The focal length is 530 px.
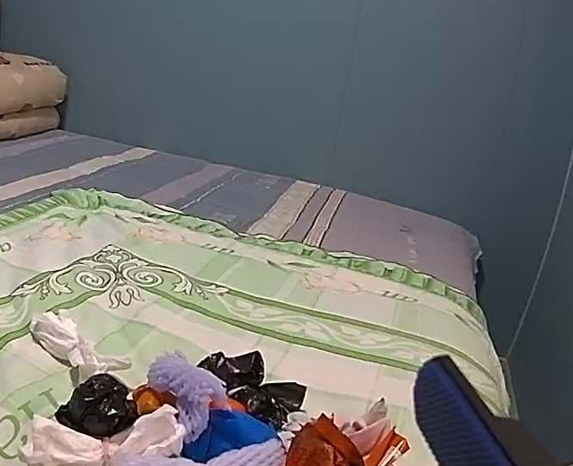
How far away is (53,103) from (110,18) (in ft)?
1.46

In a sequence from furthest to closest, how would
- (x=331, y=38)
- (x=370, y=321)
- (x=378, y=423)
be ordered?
1. (x=331, y=38)
2. (x=370, y=321)
3. (x=378, y=423)

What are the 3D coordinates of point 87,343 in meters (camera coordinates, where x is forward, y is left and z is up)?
(0.555, 0.219, -0.126)

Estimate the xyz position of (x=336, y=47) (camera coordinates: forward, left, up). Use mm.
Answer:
(1850, -195, 668)

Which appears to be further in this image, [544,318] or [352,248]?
[544,318]

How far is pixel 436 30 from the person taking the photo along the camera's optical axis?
1.74m

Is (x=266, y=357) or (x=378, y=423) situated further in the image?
(x=266, y=357)

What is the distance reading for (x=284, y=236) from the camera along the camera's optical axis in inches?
51.91

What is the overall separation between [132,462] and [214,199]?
1.20 meters

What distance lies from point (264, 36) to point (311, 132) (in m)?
0.40

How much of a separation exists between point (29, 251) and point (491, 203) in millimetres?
1550

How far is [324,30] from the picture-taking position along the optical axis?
1.84 meters

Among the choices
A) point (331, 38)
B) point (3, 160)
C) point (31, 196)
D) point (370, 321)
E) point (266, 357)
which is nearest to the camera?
point (266, 357)

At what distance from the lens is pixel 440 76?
5.821 feet

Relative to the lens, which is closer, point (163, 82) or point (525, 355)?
point (525, 355)

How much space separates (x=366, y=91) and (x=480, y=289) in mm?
840

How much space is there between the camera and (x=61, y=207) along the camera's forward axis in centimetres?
105.1

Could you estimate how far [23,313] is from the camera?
656 mm

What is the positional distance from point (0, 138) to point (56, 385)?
1.56m

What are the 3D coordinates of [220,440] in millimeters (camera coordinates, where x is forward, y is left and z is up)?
(455, 55, -189)

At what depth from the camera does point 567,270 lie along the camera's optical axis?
4.975 ft

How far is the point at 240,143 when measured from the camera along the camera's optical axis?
2.03 m

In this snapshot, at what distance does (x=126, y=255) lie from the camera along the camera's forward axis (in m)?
0.91
